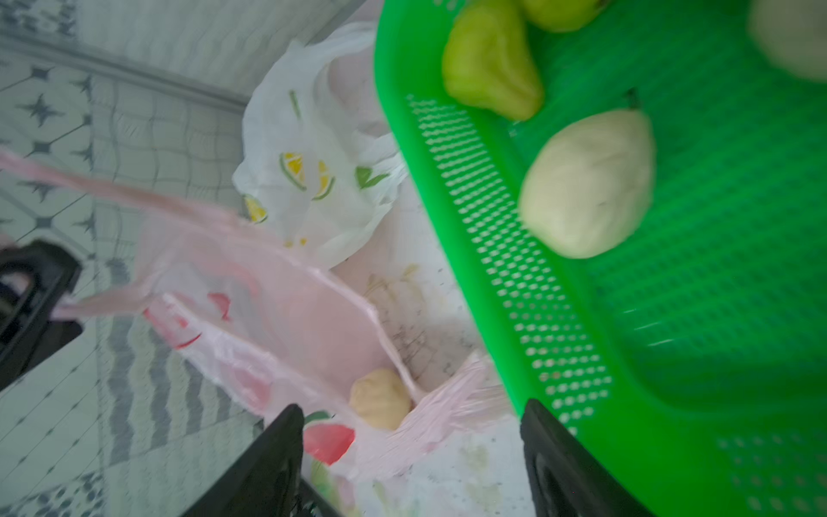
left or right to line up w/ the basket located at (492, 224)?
Right.

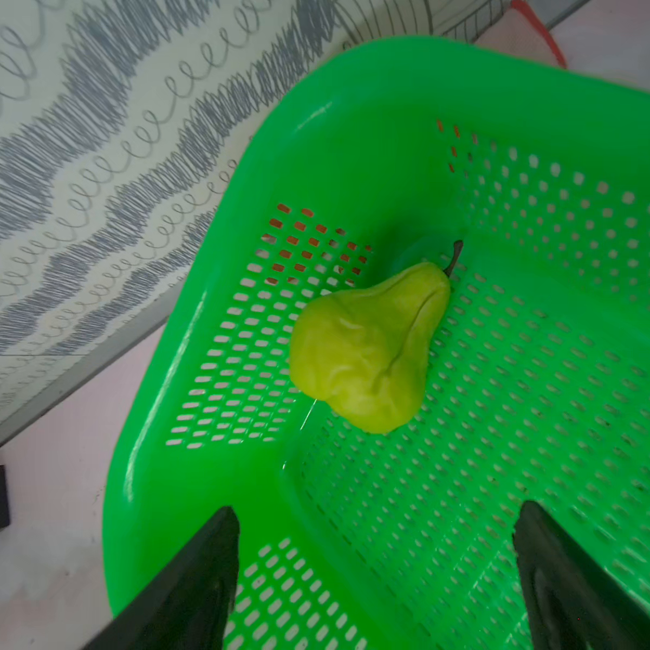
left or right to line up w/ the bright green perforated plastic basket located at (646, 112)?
Right.

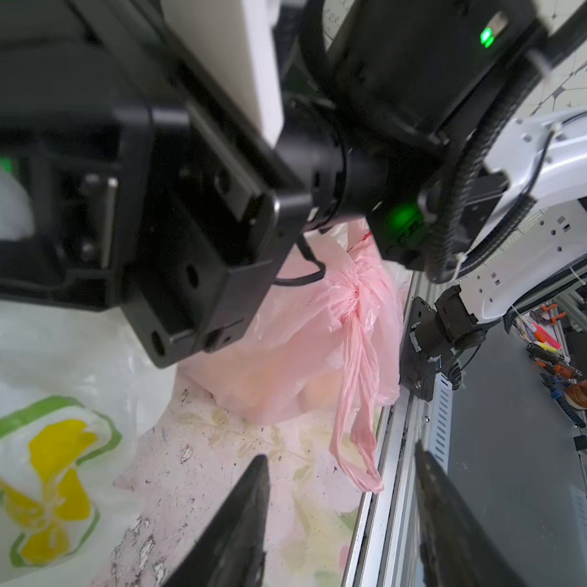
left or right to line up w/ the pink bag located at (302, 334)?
Left.

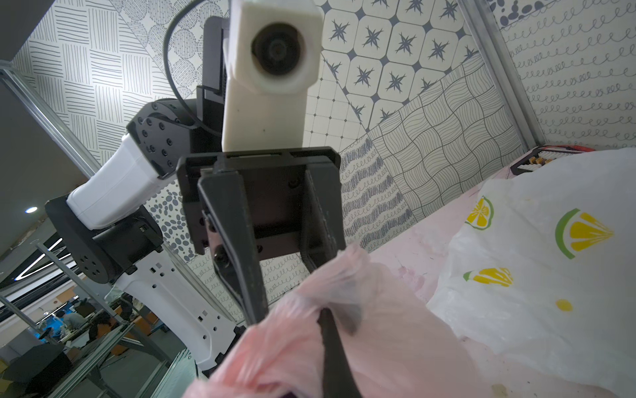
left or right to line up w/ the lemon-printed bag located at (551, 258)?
Right.

